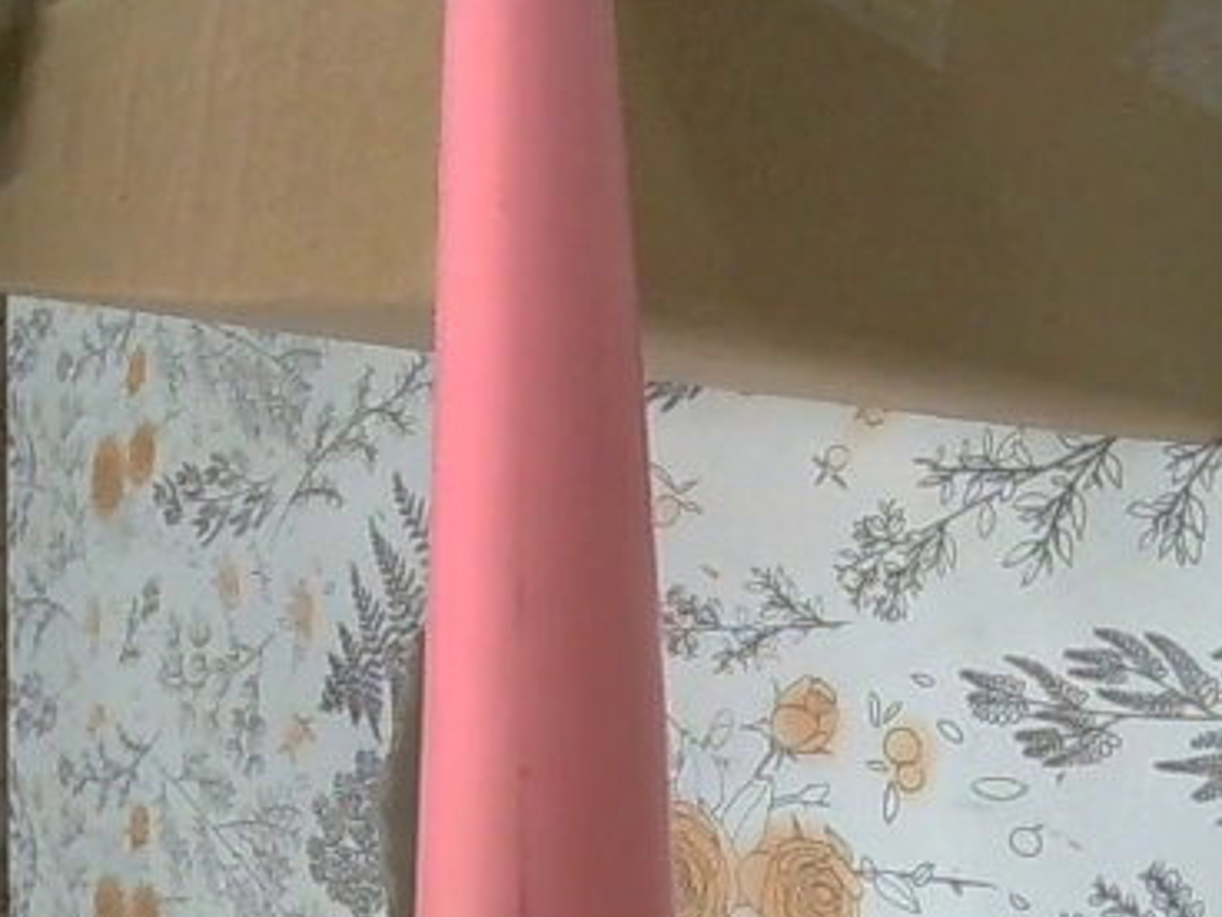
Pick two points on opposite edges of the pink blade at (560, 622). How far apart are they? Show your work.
Real size ≈ 1.3 cm
Endpoints: (428, 619), (657, 625)
Apparent size = √((657 - 428)² + (625 - 619)²) = 229 px
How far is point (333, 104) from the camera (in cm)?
14.1
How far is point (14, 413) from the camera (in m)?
0.72
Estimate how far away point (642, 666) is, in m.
0.07
